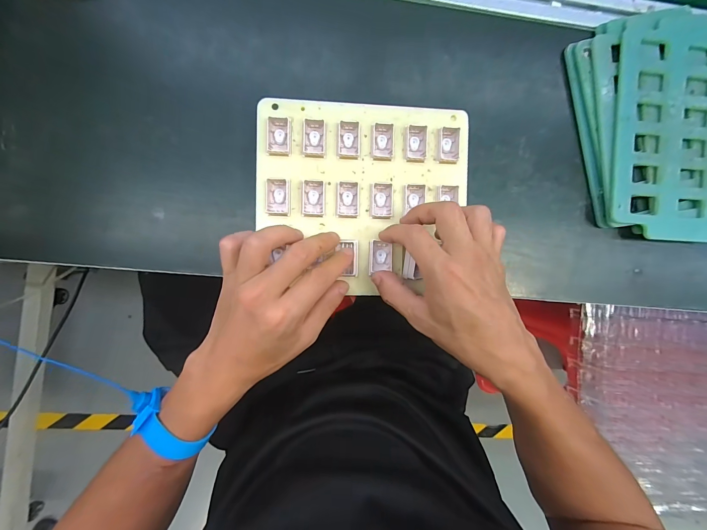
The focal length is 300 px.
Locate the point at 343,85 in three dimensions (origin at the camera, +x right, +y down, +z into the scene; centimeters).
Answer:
(-1.0, -18.2, 30.8)

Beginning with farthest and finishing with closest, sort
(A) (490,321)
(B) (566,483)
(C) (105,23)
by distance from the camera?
(C) (105,23) > (B) (566,483) > (A) (490,321)

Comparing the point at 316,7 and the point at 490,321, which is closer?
the point at 490,321

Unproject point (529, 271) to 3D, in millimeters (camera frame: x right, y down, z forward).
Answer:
(192, 7, 332)

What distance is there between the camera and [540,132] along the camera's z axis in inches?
12.82

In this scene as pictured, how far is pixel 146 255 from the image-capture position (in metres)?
0.299

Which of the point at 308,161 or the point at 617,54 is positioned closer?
the point at 308,161

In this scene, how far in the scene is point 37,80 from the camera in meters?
0.283

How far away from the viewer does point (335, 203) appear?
28.3 centimetres

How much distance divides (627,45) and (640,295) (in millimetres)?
265

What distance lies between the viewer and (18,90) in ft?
0.916

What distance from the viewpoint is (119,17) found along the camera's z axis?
0.290 meters

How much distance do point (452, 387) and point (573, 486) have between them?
157 mm

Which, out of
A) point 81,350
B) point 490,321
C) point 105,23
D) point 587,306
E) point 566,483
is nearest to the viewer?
point 490,321

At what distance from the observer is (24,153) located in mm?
283

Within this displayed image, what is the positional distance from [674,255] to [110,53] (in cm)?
62.1

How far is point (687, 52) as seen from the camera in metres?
0.322

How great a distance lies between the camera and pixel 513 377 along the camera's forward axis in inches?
8.91

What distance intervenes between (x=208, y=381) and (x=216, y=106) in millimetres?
253

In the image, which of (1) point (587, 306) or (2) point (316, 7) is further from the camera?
(1) point (587, 306)

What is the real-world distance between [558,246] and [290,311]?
299 millimetres

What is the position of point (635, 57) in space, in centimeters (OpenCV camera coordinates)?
(29.1, -21.5, 31.4)

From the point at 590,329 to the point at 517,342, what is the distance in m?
0.481
